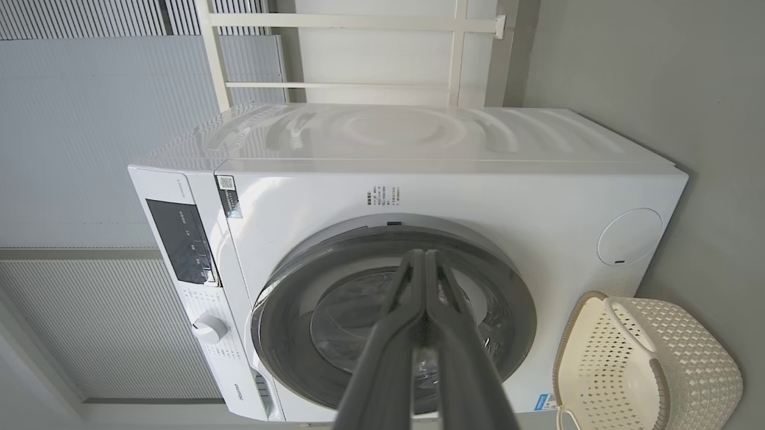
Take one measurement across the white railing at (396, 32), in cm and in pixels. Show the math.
Real size ≈ 89.4 cm
Endpoints: (201, 32), (503, 32)
Size in pixels = 503 − 201 = 302 px
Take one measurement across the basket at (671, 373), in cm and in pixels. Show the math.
Real size ≈ 29.9 cm
Endpoints: (553, 373), (740, 373)
Size in pixels = 740 − 553 = 187 px
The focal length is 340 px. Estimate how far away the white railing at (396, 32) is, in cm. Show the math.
Distance = focal length × real size ÷ size in pixels = 340 × 89.4 ÷ 302 = 100.6 cm
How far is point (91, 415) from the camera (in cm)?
197.4
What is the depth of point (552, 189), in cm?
47.3
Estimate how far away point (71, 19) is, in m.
1.031
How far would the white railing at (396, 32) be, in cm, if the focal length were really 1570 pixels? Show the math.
Distance = focal length × real size ÷ size in pixels = 1570 × 89.4 ÷ 302 = 464.8 cm
